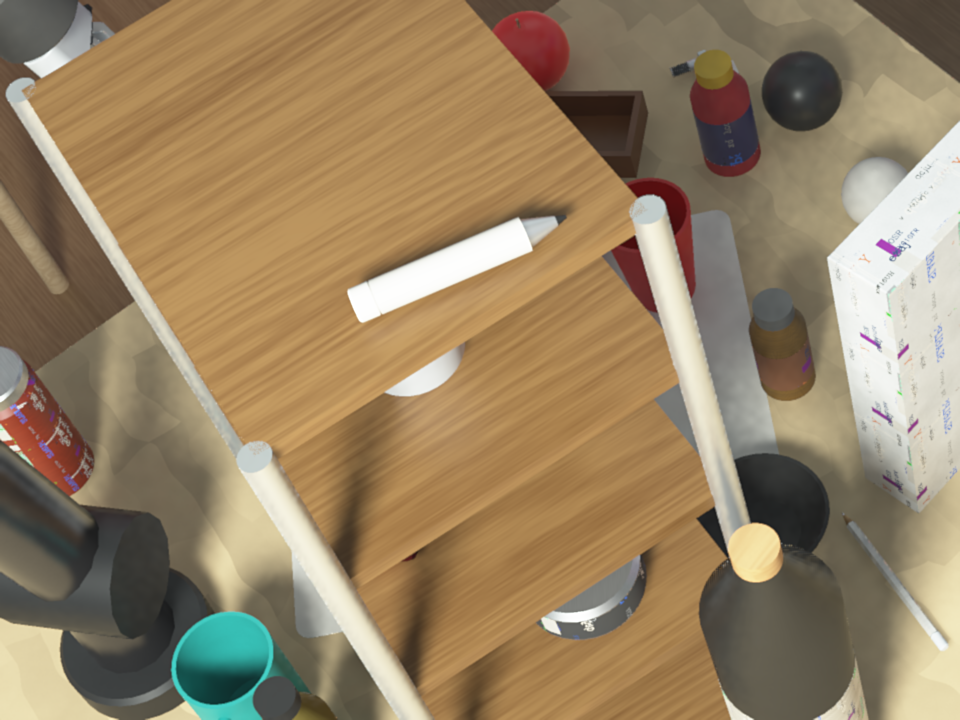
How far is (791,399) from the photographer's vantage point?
1673 millimetres

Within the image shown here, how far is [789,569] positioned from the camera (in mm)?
1280

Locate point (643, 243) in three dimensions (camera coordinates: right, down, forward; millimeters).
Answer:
(82, -58, 1094)

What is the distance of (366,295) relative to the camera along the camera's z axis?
1072mm

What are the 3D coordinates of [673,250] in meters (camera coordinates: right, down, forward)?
(0.098, -0.055, 1.104)

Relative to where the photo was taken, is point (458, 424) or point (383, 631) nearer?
point (458, 424)

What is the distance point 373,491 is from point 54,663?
1.949 ft

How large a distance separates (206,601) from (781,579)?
55.7cm

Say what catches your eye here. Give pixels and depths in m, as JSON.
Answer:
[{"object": "ball", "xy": [802, 91], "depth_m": 1.762}]

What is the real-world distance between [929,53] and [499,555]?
1682mm

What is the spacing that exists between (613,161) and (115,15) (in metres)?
1.574

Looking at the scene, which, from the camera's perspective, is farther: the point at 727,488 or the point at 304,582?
the point at 304,582

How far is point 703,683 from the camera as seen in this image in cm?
154.9

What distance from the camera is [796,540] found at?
63.11 inches

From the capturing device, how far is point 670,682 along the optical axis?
5.104ft

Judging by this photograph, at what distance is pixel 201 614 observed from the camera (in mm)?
1652

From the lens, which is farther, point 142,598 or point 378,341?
point 142,598

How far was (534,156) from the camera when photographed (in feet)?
3.670
